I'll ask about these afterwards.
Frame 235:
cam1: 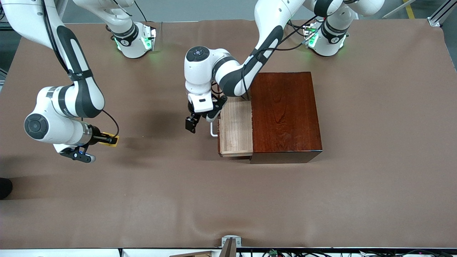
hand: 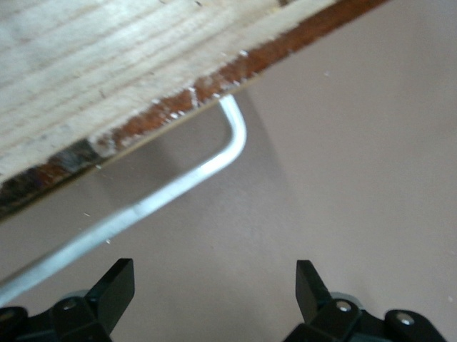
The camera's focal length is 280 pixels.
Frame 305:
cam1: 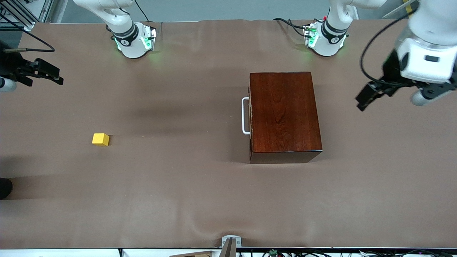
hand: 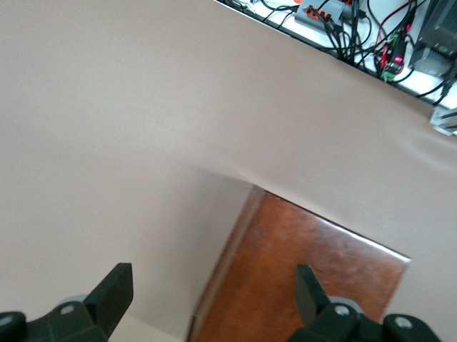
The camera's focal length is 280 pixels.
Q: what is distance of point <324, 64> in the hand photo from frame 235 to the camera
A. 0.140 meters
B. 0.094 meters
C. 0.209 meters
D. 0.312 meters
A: D. 0.312 meters
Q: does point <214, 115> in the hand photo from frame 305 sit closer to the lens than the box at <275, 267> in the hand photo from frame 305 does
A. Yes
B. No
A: B. No
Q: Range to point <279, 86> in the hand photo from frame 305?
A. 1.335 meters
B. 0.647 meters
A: B. 0.647 meters
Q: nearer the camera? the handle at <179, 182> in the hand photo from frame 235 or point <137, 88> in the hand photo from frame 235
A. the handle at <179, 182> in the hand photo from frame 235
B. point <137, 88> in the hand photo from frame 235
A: B. point <137, 88> in the hand photo from frame 235
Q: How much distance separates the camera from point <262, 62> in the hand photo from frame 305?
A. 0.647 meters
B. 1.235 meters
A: A. 0.647 meters
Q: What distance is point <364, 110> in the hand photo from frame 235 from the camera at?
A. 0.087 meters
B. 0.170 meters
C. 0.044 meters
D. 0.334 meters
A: D. 0.334 meters
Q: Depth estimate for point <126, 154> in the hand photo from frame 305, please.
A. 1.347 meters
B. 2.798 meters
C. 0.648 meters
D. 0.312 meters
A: C. 0.648 meters
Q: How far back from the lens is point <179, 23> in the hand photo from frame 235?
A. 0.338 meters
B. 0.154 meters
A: B. 0.154 meters
